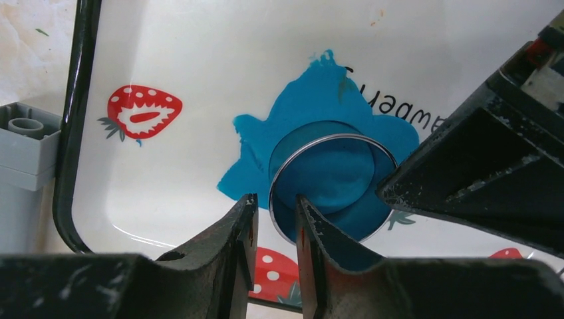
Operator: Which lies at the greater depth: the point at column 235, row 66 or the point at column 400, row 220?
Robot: the point at column 400, row 220
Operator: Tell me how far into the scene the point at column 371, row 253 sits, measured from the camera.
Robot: 0.078 m
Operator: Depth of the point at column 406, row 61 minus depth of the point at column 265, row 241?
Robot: -0.043 m
